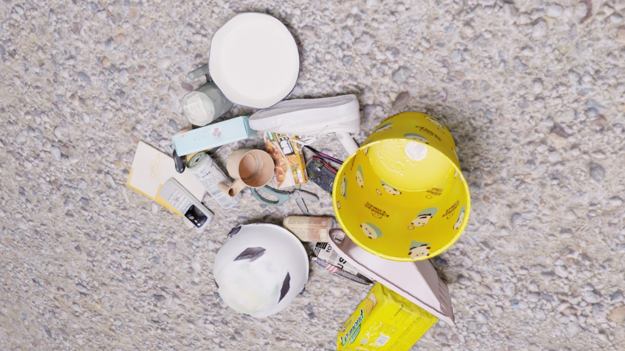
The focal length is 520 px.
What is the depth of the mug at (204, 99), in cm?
114.0
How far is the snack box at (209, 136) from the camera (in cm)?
114.7
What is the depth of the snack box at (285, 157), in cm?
114.9
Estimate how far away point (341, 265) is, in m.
1.174
